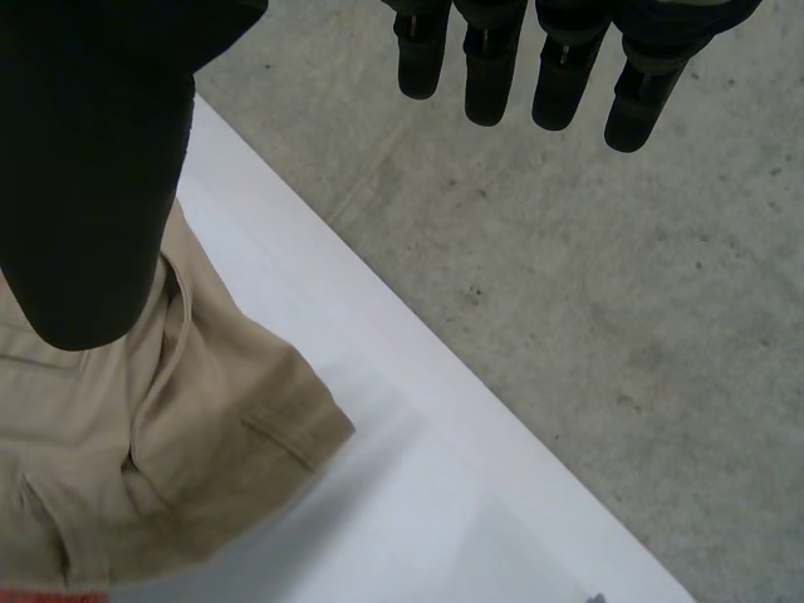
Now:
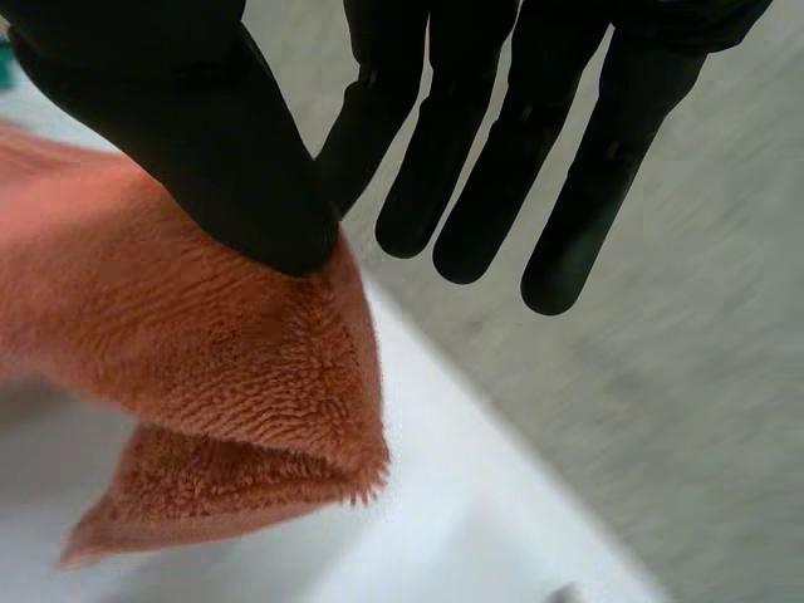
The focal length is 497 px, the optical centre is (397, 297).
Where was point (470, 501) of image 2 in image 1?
[477, 498]
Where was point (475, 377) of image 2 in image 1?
[472, 357]
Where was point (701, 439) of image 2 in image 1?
[734, 420]
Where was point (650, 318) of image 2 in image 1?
[674, 284]
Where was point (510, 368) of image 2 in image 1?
[513, 346]
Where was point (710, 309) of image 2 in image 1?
[744, 271]
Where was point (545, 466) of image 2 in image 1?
[554, 457]
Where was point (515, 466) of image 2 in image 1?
[522, 457]
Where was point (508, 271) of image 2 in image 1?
[510, 235]
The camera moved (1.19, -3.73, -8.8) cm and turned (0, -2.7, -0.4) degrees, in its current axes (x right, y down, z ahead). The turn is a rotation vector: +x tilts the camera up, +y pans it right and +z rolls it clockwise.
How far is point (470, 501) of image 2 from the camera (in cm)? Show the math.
In image 1: (477, 498)
Lens distortion: small
Corrected for the turn = (477, 498) rotated by (0, 2.7, 0.4) degrees = (500, 500)
Disparity in x = 500 - 470 = 30 px
Pixels from centre = 500 - 397 = 103 px
Depth = (focal length × move right - pixels from centre × move ahead) / disparity = (497 × 1.19 - 103 × (-8.8)) / 30 = (591.43 - (-906.4)) / 30 = 1497.83 / 30 = 49.9 cm
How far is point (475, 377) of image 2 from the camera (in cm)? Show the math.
In image 1: (472, 357)
Lens distortion: small
Corrected for the turn = (472, 357) rotated by (0, 2.7, 0.4) degrees = (496, 358)
Disparity in x = 496 - 475 = 21 px
Pixels from centre = 496 - 397 = 99 px
Depth = (focal length × move right - pixels from centre × move ahead) / disparity = (497 × 1.19 - 99 × (-8.8)) / 21 = (591.43 - (-871.2)) / 21 = 1462.63 / 21 = 69.6 cm
